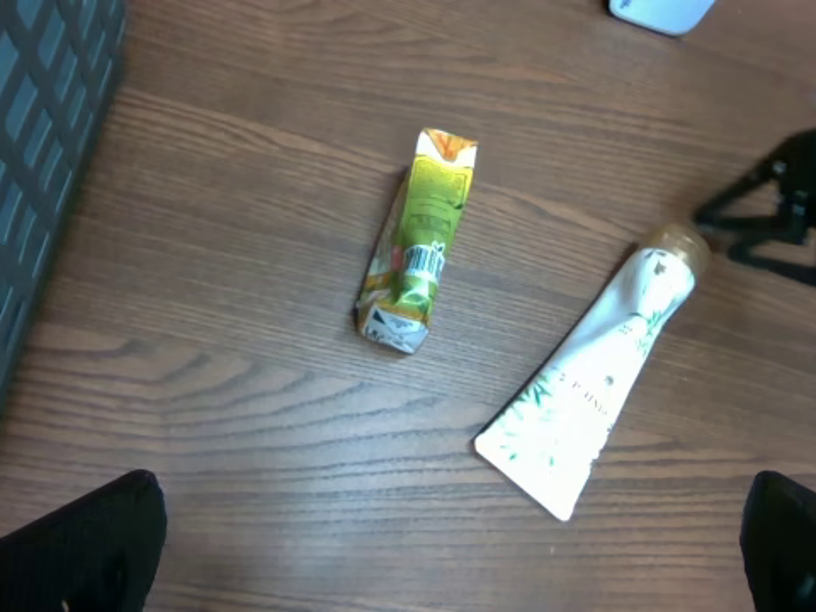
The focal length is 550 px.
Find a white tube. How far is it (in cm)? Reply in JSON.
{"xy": [541, 441], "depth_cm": 35.2}
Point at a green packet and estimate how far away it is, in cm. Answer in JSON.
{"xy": [395, 306], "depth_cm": 31.0}
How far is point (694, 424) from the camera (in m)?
0.399
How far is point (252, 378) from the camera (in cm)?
32.6
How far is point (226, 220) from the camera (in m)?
0.351
